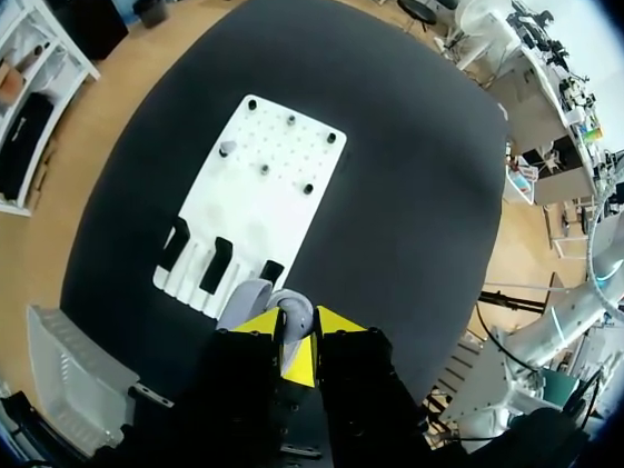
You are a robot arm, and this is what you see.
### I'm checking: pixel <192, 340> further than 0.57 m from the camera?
no

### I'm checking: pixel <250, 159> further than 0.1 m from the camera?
yes

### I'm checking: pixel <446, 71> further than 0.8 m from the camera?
no

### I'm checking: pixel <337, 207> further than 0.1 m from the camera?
yes

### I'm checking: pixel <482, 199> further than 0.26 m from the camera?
yes

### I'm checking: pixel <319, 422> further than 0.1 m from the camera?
yes

